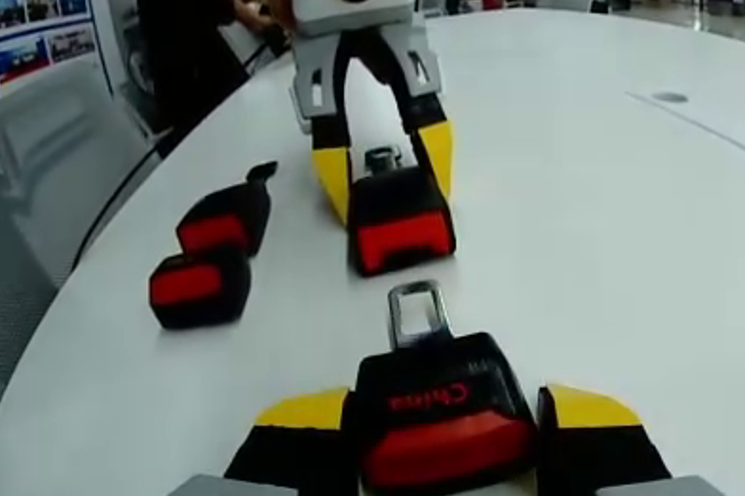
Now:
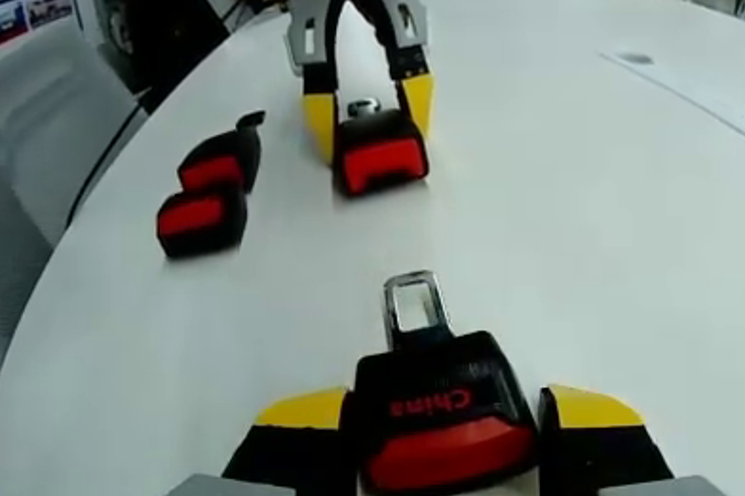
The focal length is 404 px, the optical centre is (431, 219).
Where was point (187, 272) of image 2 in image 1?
[183, 342]
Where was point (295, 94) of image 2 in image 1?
[306, 147]
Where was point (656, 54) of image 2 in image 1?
[686, 91]
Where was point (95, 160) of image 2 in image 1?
[105, 205]
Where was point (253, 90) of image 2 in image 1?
[268, 137]
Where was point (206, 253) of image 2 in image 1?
[203, 326]
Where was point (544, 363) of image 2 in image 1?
hidden
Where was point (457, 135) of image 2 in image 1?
[481, 192]
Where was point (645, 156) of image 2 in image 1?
[687, 209]
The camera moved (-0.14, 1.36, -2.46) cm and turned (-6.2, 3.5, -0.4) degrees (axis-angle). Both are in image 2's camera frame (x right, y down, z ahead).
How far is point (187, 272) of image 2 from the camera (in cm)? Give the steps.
In image 1: (183, 342)
Lens distortion: too large to triangulate
Estimated depth: about 19.0 cm
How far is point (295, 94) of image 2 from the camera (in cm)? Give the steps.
In image 1: (306, 147)
Lens distortion: too large to triangulate
Estimated depth: about 40.2 cm
